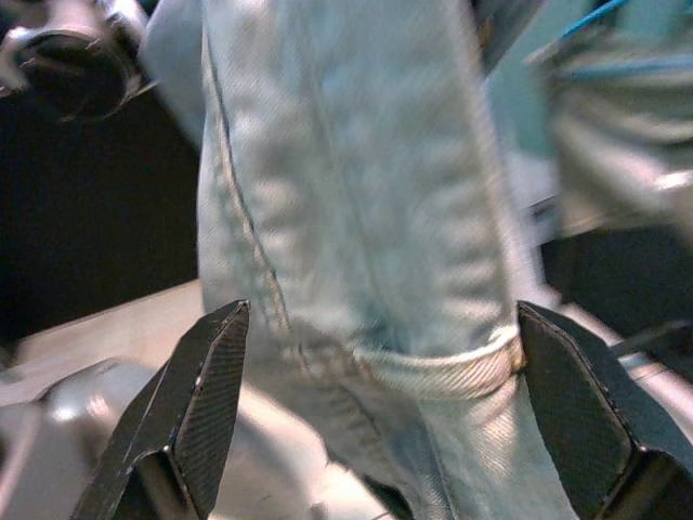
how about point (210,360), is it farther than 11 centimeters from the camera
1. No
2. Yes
1

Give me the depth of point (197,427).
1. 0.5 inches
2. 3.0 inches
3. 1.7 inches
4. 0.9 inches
2

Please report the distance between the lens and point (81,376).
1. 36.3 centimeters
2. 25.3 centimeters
1

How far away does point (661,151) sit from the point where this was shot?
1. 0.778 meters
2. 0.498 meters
2

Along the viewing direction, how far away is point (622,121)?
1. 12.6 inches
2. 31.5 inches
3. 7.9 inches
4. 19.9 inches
4

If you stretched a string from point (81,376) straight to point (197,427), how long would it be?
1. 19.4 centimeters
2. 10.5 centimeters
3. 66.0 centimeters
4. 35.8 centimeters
4

